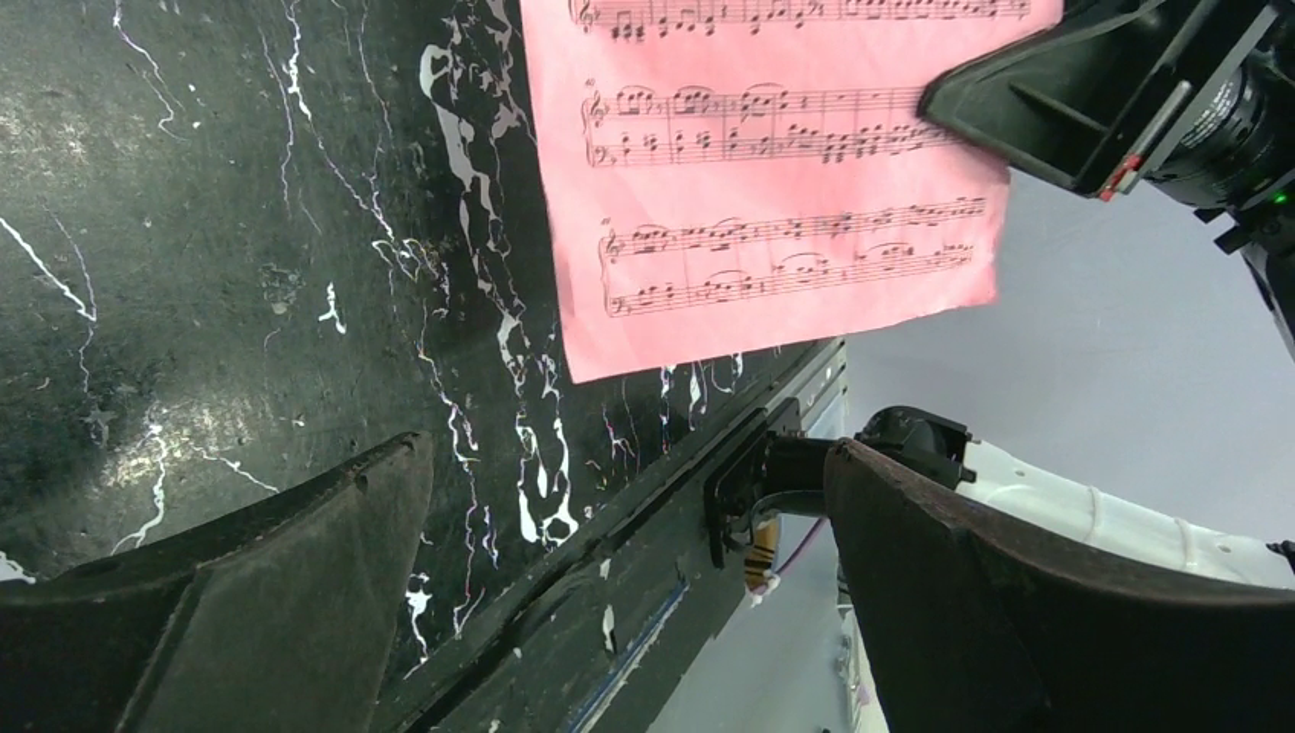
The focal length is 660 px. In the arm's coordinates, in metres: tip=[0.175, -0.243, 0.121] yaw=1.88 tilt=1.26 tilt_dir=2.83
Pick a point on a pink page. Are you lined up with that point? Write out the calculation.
Pink page: pixel (775, 217)
Going straight down, the gripper lands at: (318, 431)
Offset right in the picture ≈ 0.120 m
Offset up in the picture ≈ 0.079 m
Picture right, in the arm's axes = (cos(yaw), sin(yaw)) = (cos(1.88), sin(1.88)) = (-0.304, 0.953)
Picture up, in the arm's axes = (-sin(yaw), cos(yaw)) = (-0.953, -0.304)
Move = offset right × picture right + offset up × picture up = 0.120 × (-0.304, 0.953) + 0.079 × (-0.953, -0.304) = (-0.112, 0.090) m
Target = tip + move = (0.175, -0.243) + (-0.112, 0.090) = (0.063, -0.153) m
Distance to move = √((-0.112)² + 0.090²) = 0.144 m
Lined up (within 0.02 m)? 0.144 ≥ 0.02, so no
